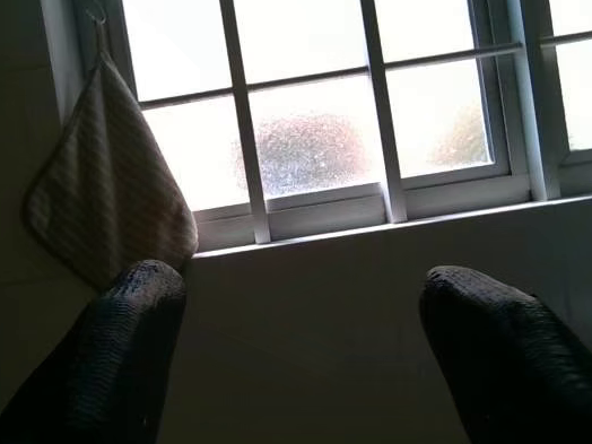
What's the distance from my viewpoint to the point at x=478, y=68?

around 24.5 in

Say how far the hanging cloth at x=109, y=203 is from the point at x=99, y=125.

around 3.8 in

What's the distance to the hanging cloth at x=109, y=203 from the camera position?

around 20.3 in

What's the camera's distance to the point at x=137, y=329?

around 2.8 in

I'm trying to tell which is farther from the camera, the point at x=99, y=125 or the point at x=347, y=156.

the point at x=347, y=156

